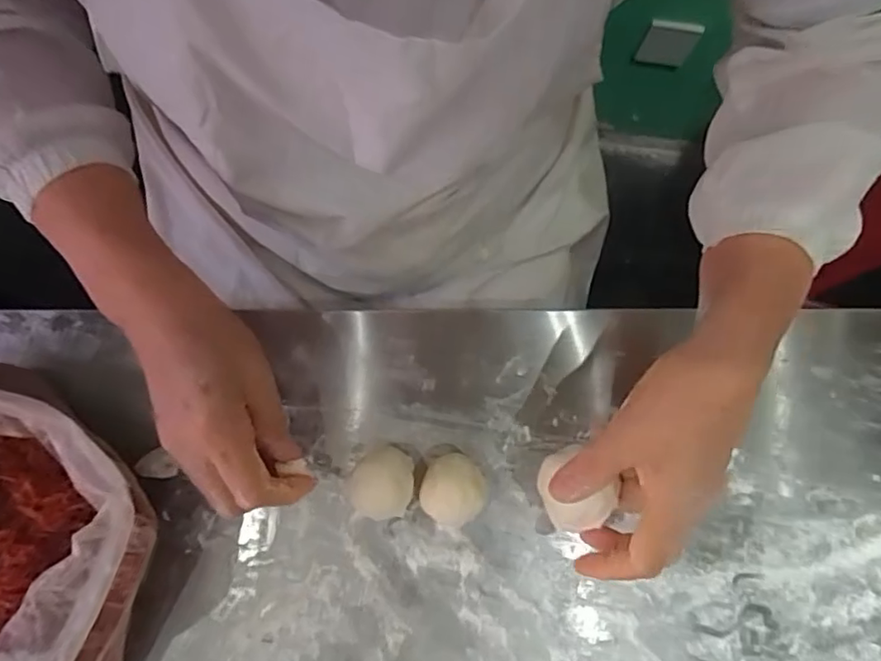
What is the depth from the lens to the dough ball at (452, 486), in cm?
39.2
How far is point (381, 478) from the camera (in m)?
0.379
